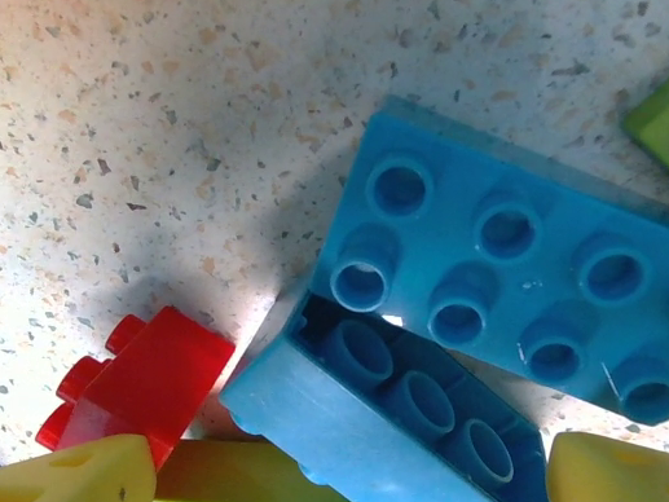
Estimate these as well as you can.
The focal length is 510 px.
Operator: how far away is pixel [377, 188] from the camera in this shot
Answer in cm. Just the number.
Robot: 7
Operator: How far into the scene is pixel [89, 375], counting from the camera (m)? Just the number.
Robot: 0.10
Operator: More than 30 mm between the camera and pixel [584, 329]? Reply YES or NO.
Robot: YES
